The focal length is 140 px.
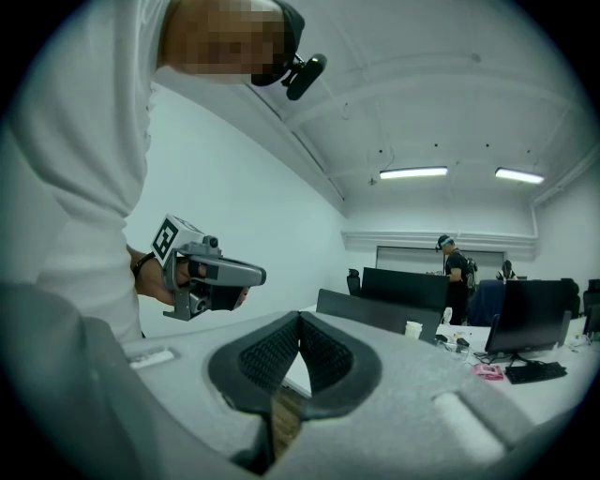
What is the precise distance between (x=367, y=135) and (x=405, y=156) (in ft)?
3.117

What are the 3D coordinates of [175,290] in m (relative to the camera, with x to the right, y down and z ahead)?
(-0.180, 0.073, 0.158)

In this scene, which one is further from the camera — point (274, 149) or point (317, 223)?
point (317, 223)

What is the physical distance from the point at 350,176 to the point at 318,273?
2.570 metres

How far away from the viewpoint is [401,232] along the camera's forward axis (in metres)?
2.876

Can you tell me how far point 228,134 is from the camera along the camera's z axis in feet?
4.028

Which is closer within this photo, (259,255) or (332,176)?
(259,255)

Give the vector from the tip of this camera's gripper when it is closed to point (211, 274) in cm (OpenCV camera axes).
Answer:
(-11.0, -0.8, 5.8)

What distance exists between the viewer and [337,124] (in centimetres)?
207.3

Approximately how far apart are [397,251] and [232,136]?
4.247 m

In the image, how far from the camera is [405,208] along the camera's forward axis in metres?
3.133

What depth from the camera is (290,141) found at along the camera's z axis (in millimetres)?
2295

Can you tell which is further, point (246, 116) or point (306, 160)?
point (306, 160)

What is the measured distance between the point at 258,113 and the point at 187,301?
267.7 cm

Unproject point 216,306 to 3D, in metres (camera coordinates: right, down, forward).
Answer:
(-0.144, 0.113, 0.208)

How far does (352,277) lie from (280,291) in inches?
63.83

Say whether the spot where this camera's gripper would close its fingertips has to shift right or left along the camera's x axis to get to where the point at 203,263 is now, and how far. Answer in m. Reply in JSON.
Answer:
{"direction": "left", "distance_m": 0.123}

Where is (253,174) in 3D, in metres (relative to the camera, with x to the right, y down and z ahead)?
(-0.552, -0.762, 1.526)

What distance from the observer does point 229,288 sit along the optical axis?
20.8 centimetres

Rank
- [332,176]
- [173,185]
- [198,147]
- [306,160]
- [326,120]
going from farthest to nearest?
1. [332,176]
2. [306,160]
3. [326,120]
4. [198,147]
5. [173,185]

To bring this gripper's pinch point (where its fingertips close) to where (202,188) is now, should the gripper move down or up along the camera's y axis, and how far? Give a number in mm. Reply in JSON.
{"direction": "up", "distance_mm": 509}

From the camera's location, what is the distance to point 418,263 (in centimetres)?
301.4

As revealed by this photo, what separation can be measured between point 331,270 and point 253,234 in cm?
215.5

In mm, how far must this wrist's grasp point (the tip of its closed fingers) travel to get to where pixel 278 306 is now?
1922

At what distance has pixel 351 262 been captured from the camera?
3.886 metres

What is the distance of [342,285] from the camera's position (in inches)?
146.57

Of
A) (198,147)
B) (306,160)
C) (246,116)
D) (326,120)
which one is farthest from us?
(306,160)
